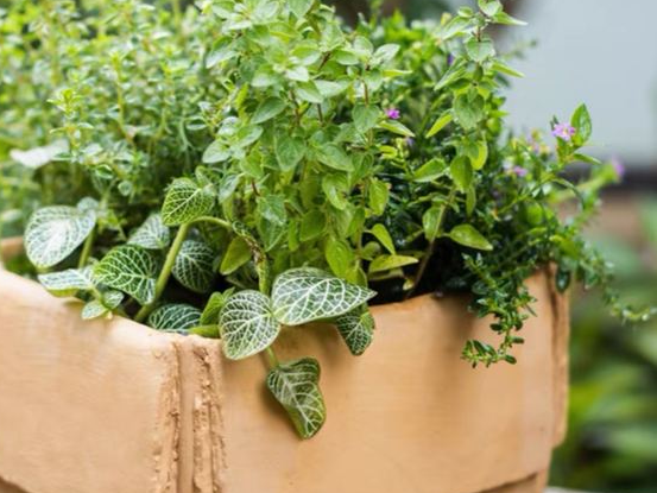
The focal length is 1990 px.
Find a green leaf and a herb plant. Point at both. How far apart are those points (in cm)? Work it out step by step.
Green leaf: at (314, 296), depth ≈ 66.5 cm
Herb plant: at (266, 125), depth ≈ 67.0 cm
Offset in the image plane ≈ 5.9 cm
Depth offset = 67.0 - 66.5 = 0.5 cm
Distance = √(offset in the image plane² + depth offset²) = √(5.9² + 0.5²) = 5.9 cm
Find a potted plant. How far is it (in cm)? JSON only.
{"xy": [257, 296], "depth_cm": 67.3}
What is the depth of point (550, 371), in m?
0.769
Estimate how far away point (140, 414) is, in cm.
67.9
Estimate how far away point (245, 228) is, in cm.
68.6
